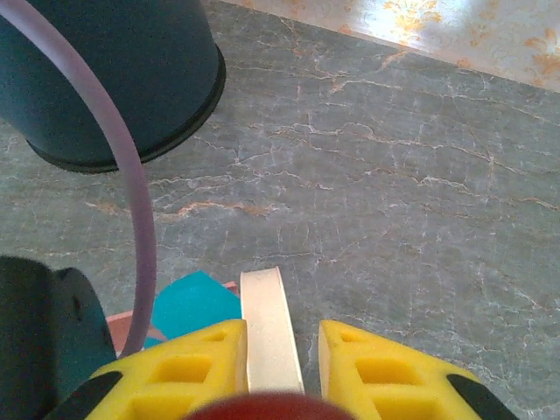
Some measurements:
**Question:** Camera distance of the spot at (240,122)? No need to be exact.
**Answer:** 14 in

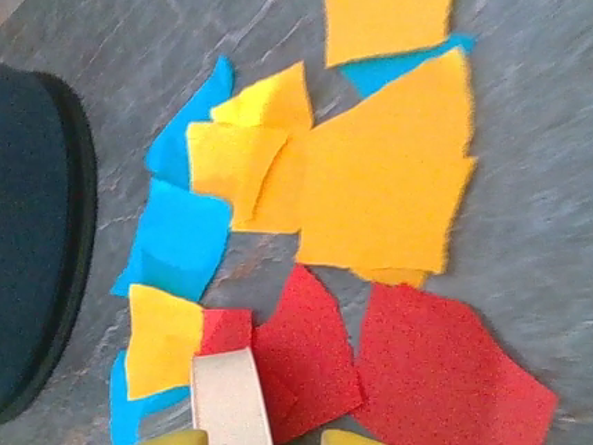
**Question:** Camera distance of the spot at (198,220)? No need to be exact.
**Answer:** 9 in

